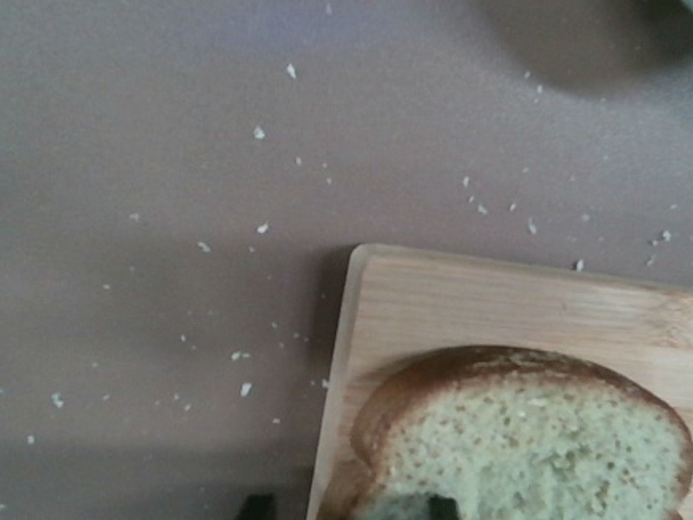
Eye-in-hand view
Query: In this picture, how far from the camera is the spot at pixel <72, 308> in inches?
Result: 6.2
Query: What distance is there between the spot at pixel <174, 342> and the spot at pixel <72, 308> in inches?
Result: 1.0
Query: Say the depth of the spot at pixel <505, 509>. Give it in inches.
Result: 6.2
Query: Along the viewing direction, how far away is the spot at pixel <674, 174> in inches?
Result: 7.1
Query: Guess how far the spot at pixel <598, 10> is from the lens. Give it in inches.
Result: 6.6
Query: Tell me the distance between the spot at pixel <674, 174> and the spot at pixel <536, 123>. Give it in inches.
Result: 1.9
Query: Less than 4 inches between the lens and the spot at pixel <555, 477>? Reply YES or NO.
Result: NO.
